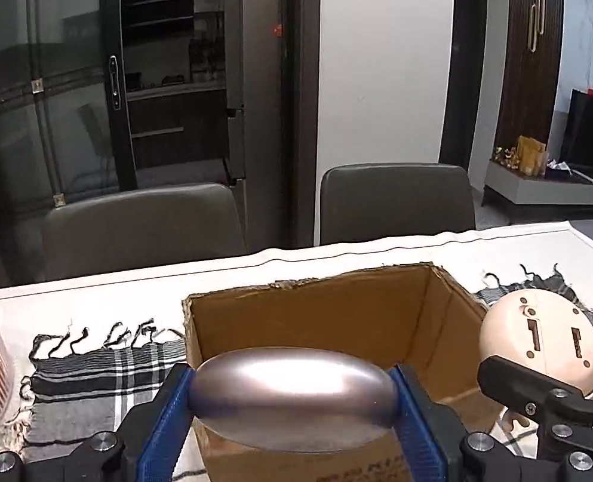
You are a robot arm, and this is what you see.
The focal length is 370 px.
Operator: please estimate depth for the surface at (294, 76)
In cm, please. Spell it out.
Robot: One hundred thirty-four centimetres
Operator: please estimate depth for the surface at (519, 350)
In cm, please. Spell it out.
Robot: Thirteen centimetres
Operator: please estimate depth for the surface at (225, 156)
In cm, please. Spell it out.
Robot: Three hundred twenty-nine centimetres
